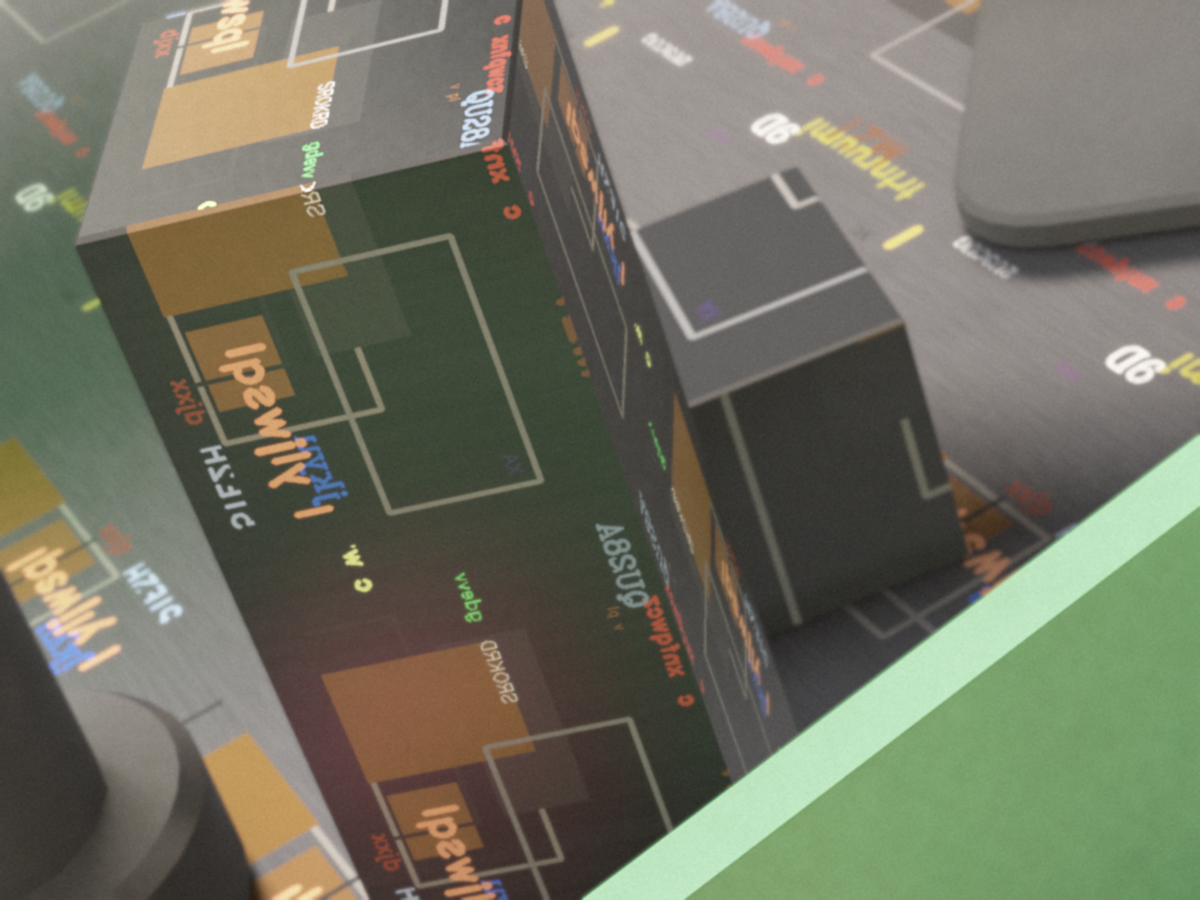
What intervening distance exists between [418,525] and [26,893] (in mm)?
166

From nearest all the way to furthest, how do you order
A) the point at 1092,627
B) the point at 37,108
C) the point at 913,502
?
the point at 1092,627, the point at 913,502, the point at 37,108

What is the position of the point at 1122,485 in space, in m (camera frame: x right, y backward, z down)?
(0.112, -0.701, 0.008)

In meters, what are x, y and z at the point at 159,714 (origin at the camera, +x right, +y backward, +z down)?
(-0.091, -0.675, 0.055)

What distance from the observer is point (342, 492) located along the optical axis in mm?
512

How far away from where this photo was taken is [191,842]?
2.117 feet

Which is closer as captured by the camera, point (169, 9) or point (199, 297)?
point (199, 297)

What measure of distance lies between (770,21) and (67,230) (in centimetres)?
20.7

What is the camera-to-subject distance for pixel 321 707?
53.8 cm

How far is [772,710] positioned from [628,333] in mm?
97

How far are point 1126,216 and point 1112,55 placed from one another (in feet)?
0.231

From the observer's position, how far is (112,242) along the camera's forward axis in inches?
19.13

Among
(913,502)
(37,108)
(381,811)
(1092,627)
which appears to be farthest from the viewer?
(37,108)

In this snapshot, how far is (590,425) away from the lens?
0.503m

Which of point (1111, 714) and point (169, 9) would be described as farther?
point (169, 9)

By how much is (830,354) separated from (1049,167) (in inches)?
5.99

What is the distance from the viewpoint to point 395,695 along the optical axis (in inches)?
21.12

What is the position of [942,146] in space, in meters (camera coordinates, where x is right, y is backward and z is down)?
(0.087, -0.831, -0.077)

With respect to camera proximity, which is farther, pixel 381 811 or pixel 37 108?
pixel 37 108

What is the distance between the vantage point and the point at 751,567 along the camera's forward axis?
0.683 metres

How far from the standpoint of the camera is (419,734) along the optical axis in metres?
0.541

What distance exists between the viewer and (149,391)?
0.502 meters

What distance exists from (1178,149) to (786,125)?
0.397 feet
